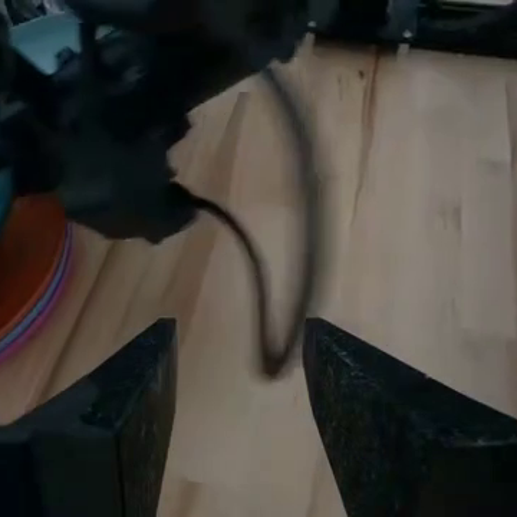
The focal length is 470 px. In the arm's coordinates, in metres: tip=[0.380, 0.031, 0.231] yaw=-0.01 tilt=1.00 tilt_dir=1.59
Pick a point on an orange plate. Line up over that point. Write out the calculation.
Orange plate: at (19, 285)
Spot straight below the gripper: (240, 512)
Offset right in the image ≈ -0.139 m
Offset up in the image ≈ 0.118 m
Image right, in the arm's axes = (cos(yaw), sin(yaw)) = (cos(-0.01), sin(-0.01)) = (1.000, -0.010)
Image up, in the arm's axes = (-sin(yaw), cos(yaw)) = (0.010, 1.000)
Move = offset right × image right + offset up × image up = -0.139 × (1.000, -0.010) + 0.118 × (0.010, 1.000) = (-0.138, 0.119) m
Target = tip + move = (0.380, 0.031) + (-0.138, 0.119) = (0.242, 0.150) m
Distance to move = √((-0.138)² + 0.119²) = 0.182 m
Lined up before moving (within 0.02 m)? 0.182 ≥ 0.02, so no
